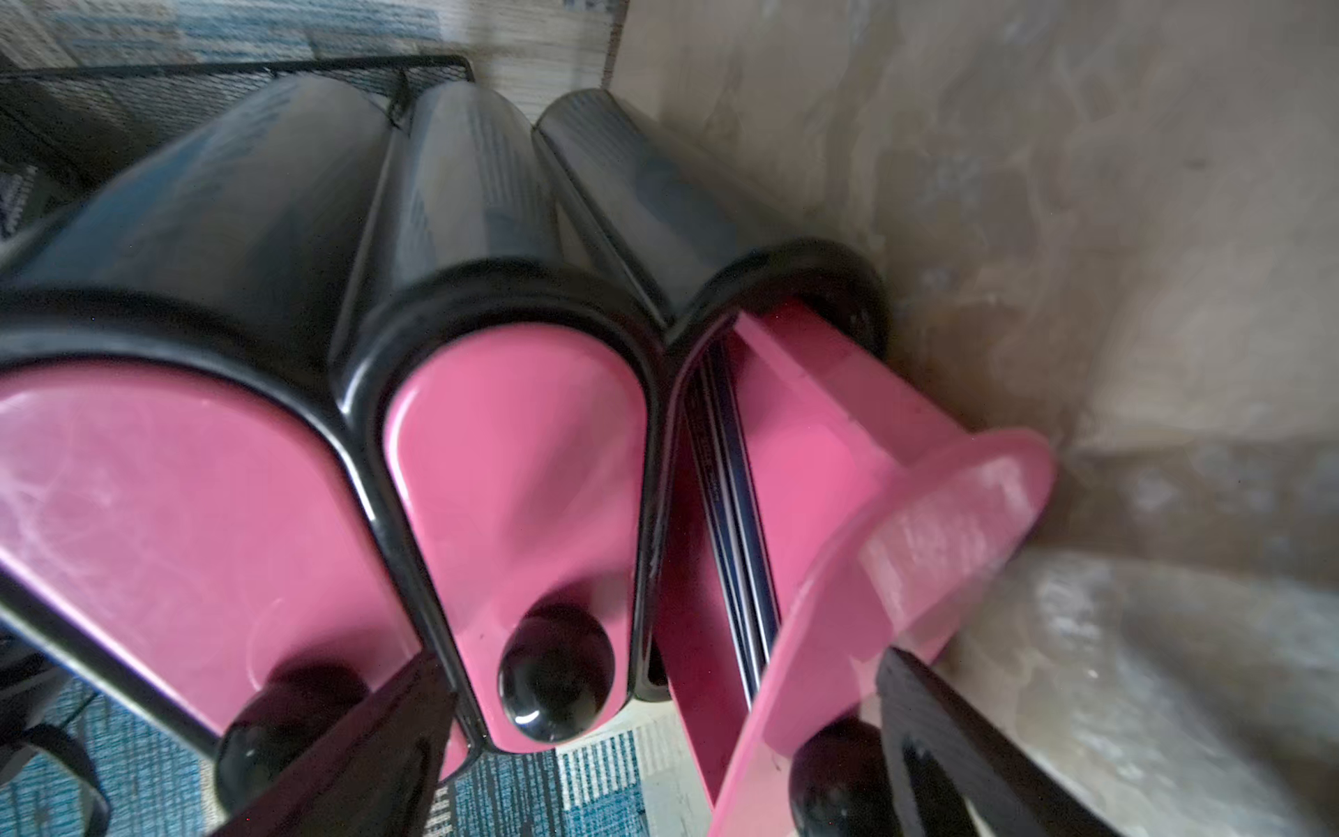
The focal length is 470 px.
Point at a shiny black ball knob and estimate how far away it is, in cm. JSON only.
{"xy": [555, 672], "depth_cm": 10.9}
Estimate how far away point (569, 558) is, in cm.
11.0
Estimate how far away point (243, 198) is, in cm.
9.6
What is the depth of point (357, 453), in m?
0.08
